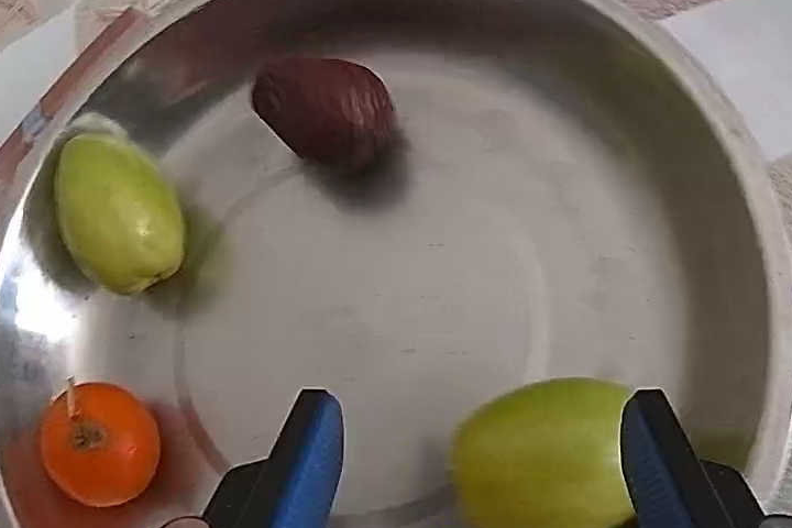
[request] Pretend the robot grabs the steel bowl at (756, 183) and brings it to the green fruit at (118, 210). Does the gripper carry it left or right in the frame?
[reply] Left.
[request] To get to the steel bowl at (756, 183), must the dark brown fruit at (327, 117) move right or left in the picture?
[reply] Right.
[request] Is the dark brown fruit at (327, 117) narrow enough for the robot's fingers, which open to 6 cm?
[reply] Yes.
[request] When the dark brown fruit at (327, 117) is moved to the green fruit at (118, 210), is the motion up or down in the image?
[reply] Down.
